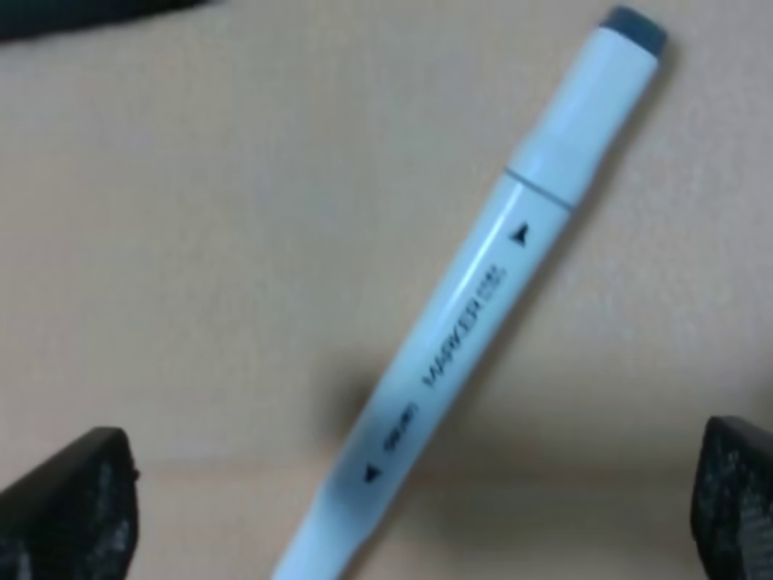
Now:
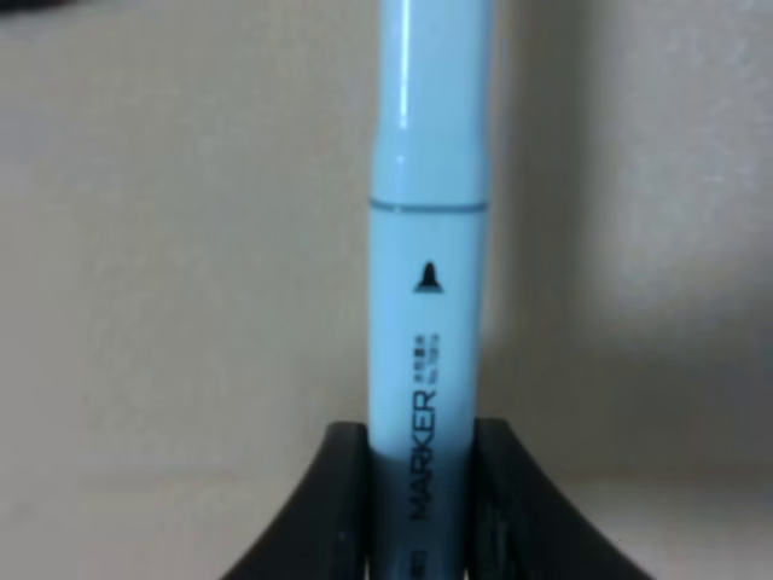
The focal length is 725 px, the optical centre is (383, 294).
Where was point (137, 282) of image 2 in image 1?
[172, 277]
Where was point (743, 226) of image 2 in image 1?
[722, 224]
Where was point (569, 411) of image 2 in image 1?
[572, 409]
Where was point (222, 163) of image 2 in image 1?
[253, 166]
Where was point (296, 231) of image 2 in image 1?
[316, 228]
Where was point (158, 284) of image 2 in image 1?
[191, 279]
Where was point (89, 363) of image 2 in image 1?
[124, 356]
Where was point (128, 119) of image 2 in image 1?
[174, 126]
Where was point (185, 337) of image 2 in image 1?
[212, 331]
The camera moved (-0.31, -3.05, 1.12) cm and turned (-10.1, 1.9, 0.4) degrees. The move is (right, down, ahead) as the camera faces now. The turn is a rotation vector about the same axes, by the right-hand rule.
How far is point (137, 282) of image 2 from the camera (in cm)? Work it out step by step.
Match in image 1: (172, 277)
Lens distortion: small
Without the rotation = (172, 277) rotated by (10.1, -1.9, -0.4) degrees = (141, 148)
Parallax in y = 148 - 282 = -134 px
Pixels from centre = 148 - 294 = -146 px
Depth = (focal length × move down - pixels from centre × move ahead) / parallax = (725 × (-3.05) - (-146) × 1.12) / (-134) = (-2211.25 - (-163.52)) / (-134) = -2047.73 / (-134) = 15.3 cm
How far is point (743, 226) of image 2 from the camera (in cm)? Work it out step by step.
Match in image 1: (722, 224)
Lens distortion: small
Without the rotation = (722, 224) rotated by (10.1, -1.9, -0.4) degrees = (703, 91)
Parallax in y = 91 - 226 = -135 px
Pixels from centre = 91 - 294 = -203 px
Depth = (focal length × move down - pixels from centre × move ahead) / parallax = (725 × (-3.05) - (-203) × 1.12) / (-135) = (-2211.25 - (-227.36)) / (-135) = -1983.89 / (-135) = 14.7 cm
